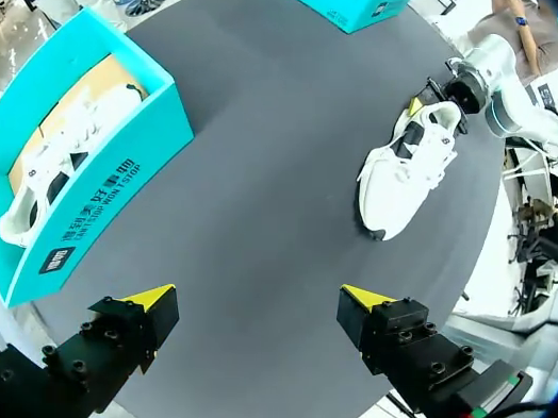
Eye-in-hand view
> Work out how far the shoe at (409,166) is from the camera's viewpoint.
28.2cm.
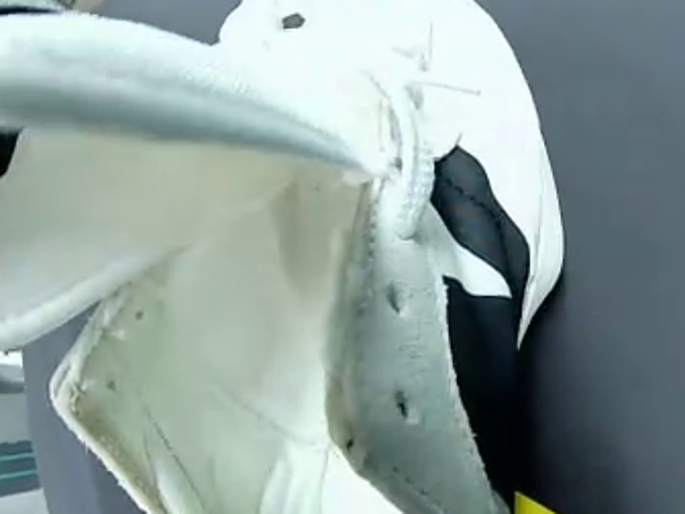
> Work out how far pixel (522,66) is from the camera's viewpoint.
17.7cm.
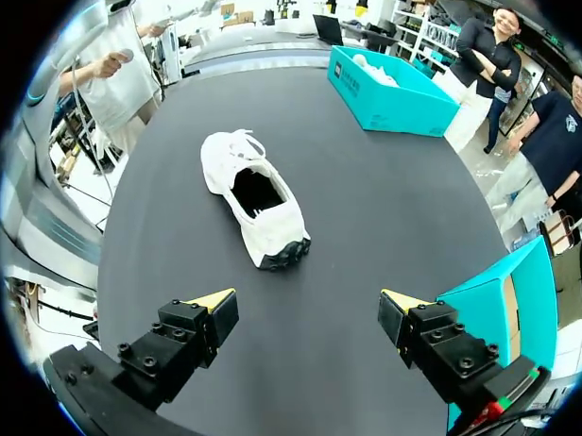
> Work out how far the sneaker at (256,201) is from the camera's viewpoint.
29.1cm.
